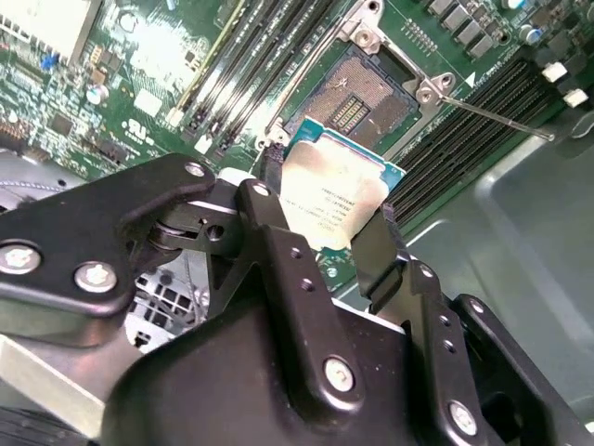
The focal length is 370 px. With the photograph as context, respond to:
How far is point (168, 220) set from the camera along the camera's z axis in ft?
0.327

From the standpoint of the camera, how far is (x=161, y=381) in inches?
2.12

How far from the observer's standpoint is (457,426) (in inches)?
2.54

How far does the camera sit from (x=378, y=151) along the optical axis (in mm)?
223

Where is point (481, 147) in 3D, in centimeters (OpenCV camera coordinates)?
(11.1, -4.4, 21.9)

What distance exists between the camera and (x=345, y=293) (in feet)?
0.936

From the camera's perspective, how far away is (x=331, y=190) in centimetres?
14.4

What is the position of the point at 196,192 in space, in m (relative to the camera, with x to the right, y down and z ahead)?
(-0.027, -0.008, 0.100)

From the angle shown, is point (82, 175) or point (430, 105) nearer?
point (430, 105)

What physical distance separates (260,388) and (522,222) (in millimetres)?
186

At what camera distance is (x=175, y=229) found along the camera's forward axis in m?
0.103

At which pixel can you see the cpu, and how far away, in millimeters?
(341, 181), 142 millimeters

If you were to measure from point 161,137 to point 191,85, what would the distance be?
0.040 metres

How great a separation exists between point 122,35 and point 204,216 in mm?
145

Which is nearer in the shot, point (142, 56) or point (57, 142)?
point (142, 56)

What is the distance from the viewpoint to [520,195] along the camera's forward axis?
20.5 cm

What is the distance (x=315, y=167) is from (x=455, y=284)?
0.392 feet

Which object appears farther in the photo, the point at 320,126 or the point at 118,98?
the point at 118,98
